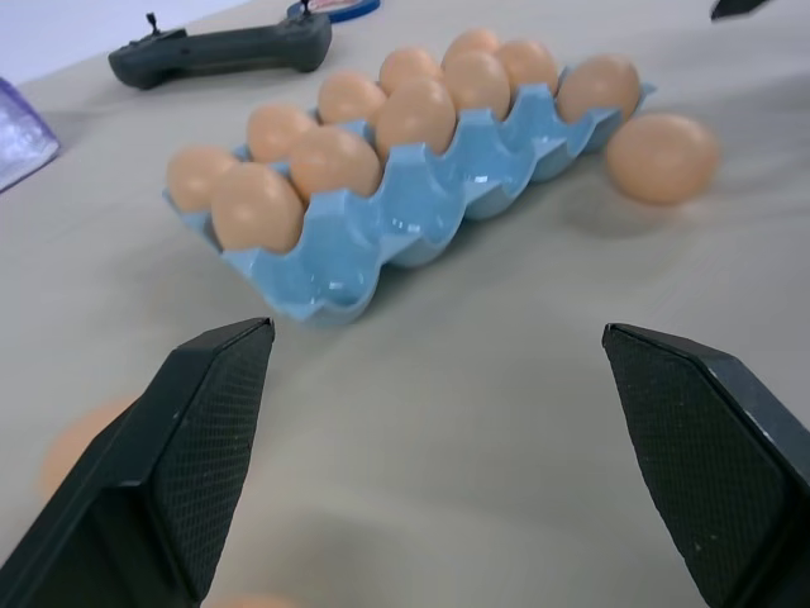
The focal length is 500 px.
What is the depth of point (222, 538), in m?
0.074
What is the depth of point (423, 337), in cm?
19.7
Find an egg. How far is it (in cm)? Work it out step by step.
Pixel: (646, 171)
Edge pixels: (614, 134), (710, 182)
Apparent size = √((710 − 614)² + (182 − 134)²) = 107 px
Physical size ≈ 5.0 cm
Distance = focal length × physical size ÷ apparent size = 500 × 5.0 ÷ 107 = 23.4 cm
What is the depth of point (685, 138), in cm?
22.3
